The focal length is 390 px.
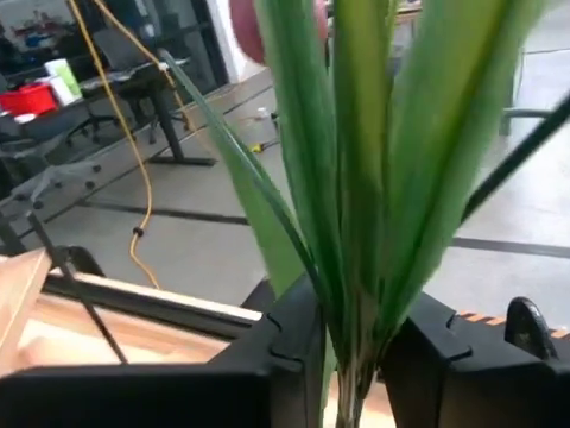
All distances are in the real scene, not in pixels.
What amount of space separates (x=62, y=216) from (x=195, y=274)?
154.8cm

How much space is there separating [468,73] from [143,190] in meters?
3.180

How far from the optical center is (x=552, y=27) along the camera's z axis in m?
4.620

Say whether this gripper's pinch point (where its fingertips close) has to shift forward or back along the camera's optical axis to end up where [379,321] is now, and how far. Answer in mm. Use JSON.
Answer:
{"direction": "back", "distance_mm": 29}

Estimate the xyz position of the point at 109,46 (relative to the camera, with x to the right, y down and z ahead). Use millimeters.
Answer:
(-1601, -1533, 3658)

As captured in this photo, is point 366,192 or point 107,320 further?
point 107,320

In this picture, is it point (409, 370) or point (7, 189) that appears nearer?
point (409, 370)

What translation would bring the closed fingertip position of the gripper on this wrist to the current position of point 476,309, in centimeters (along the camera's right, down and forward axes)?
(70.6, 34.3, 128.5)

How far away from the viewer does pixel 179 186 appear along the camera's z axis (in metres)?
2.989

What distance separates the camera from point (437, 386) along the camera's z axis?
0.198ft

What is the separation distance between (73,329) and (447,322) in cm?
49.2

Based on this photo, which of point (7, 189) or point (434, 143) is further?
point (7, 189)

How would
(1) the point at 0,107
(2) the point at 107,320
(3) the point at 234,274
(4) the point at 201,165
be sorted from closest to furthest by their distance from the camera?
(2) the point at 107,320
(3) the point at 234,274
(1) the point at 0,107
(4) the point at 201,165

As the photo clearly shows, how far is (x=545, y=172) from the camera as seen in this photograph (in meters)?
2.066

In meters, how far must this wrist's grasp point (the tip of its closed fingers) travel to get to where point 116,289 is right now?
0.449

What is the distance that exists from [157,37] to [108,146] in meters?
1.573

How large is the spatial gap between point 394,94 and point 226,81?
5817 millimetres

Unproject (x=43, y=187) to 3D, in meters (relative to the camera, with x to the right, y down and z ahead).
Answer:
(-1.961, -0.217, 3.282)

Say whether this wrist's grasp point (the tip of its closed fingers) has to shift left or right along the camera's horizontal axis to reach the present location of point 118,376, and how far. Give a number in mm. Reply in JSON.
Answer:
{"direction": "left", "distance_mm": 35}

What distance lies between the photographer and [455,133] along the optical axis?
67 mm

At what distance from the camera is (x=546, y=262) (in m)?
1.511

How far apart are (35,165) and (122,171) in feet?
2.396

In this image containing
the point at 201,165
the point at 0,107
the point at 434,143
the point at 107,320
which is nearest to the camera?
the point at 434,143

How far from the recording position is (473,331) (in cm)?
6.5

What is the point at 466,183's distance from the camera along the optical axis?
70 millimetres

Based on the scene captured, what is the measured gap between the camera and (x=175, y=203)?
274.0 cm

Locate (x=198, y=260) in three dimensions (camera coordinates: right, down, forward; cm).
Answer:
(-45.0, 24.9, 207.6)
